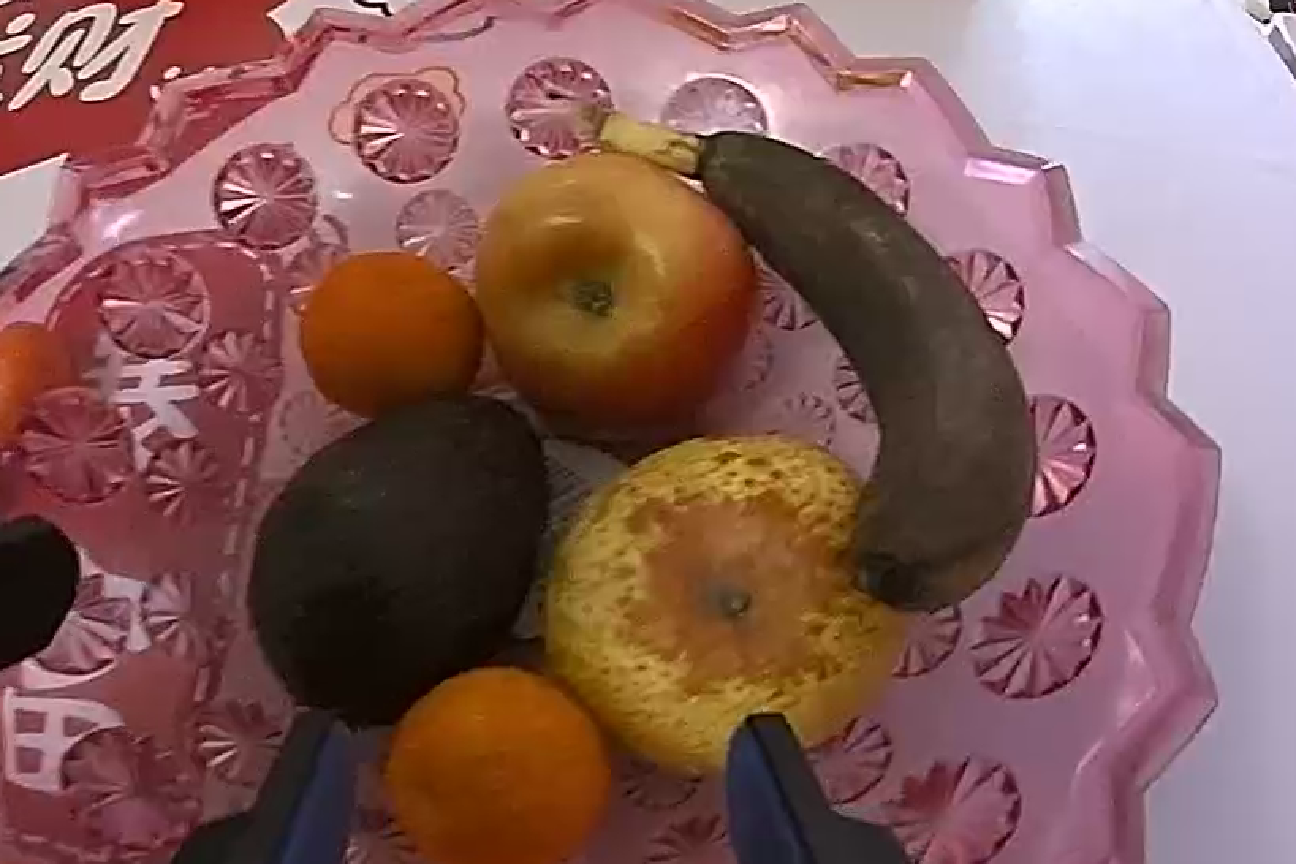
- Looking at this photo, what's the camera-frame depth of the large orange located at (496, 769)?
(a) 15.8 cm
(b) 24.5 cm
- a
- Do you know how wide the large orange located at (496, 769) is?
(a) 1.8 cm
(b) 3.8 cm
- b
